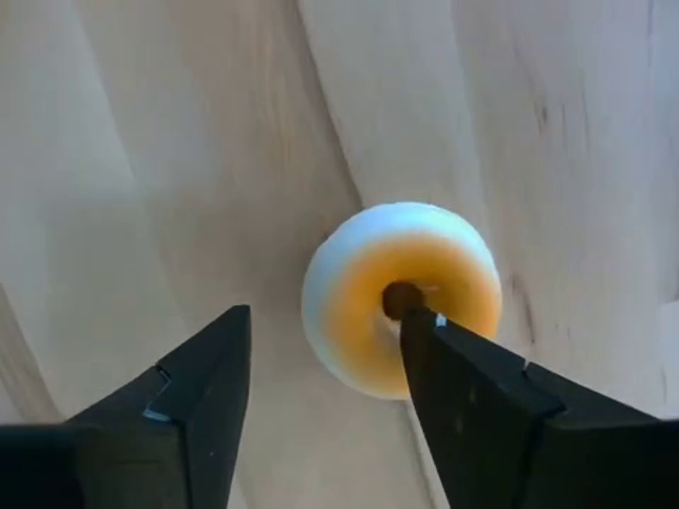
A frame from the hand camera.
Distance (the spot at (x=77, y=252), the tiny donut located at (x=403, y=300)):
8.6 centimeters
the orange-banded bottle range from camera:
Not in view
